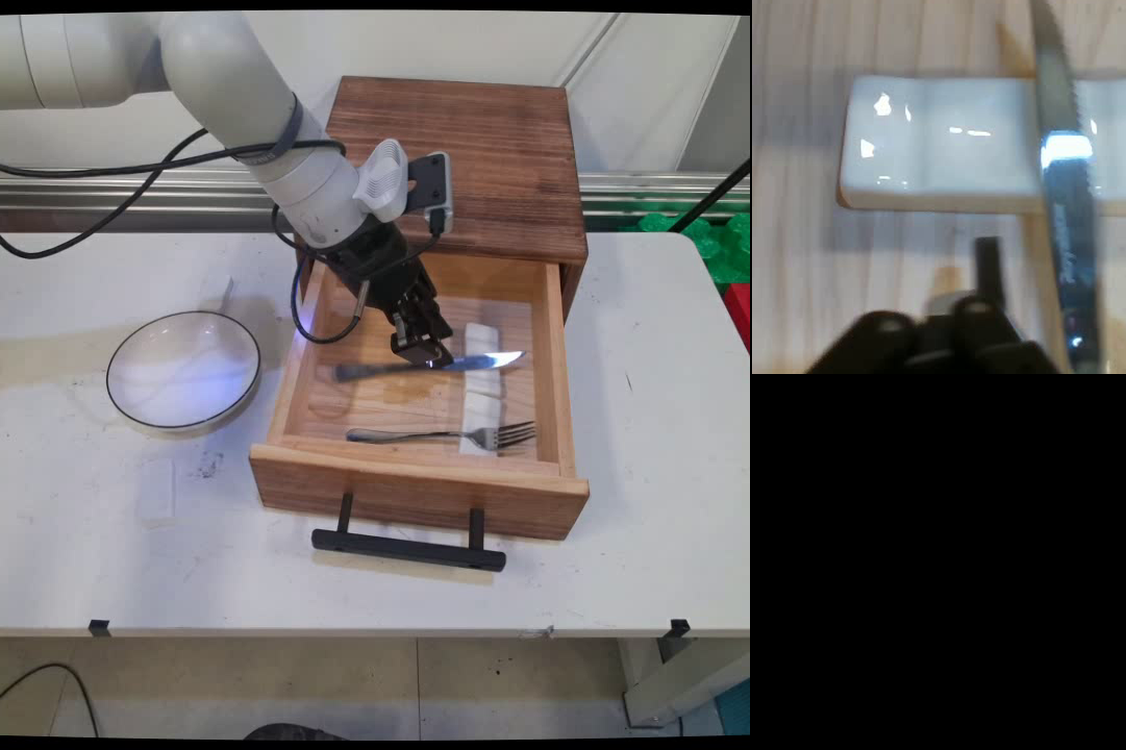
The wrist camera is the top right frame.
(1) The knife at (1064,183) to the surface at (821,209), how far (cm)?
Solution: 8.6 cm.
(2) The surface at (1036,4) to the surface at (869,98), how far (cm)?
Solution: 7.5 cm.
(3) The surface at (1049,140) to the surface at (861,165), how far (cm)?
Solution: 6.2 cm.
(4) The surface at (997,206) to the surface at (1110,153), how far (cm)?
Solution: 4.1 cm.
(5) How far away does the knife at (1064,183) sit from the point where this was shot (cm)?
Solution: 24.5 cm.
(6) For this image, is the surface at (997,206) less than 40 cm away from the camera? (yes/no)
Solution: Yes.
